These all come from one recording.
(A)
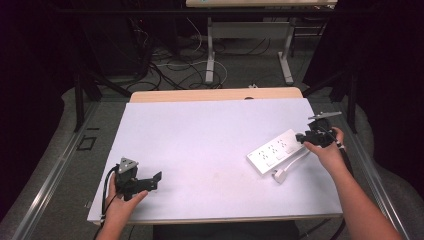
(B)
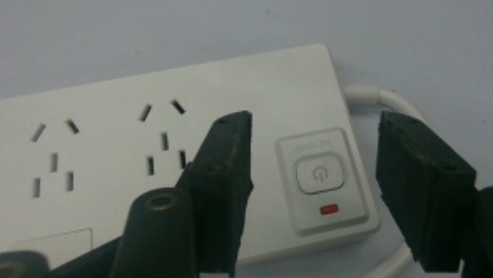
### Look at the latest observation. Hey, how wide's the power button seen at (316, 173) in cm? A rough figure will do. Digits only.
2

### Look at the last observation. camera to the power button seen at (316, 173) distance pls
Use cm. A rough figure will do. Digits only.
14

